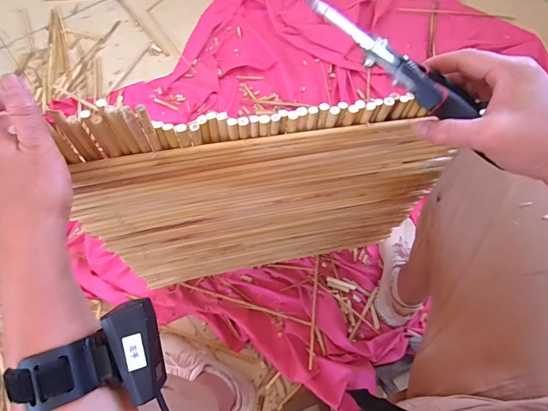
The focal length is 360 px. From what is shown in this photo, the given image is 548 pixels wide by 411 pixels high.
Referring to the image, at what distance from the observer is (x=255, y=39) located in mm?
1003

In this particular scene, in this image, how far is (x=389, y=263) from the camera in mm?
738

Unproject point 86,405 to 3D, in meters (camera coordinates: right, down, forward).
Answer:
(-0.124, 0.132, 0.236)

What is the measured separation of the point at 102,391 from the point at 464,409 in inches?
13.66

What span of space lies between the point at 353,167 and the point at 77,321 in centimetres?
32.7

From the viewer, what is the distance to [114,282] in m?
0.732

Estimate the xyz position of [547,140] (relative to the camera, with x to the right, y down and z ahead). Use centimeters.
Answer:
(18.6, -4.4, 24.3)

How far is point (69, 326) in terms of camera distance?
248 mm

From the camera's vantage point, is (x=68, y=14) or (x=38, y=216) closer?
(x=38, y=216)

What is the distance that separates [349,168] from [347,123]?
81 mm

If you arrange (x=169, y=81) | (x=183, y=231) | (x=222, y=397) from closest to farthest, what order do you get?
1. (x=183, y=231)
2. (x=222, y=397)
3. (x=169, y=81)

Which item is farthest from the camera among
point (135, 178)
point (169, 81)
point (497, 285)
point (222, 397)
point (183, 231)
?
point (169, 81)

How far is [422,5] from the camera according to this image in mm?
1011

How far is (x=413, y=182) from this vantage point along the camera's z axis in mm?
527

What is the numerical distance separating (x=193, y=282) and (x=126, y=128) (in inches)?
19.63

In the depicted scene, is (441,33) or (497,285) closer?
(497,285)

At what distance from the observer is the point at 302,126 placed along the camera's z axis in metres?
0.361

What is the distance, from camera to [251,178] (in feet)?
1.337

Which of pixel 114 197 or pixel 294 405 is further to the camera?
pixel 294 405

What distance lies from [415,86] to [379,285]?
1.863ft

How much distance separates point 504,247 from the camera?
39.4cm

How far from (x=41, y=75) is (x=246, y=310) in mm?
799

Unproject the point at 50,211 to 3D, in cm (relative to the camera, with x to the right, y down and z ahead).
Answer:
(-15.6, 0.4, 25.0)
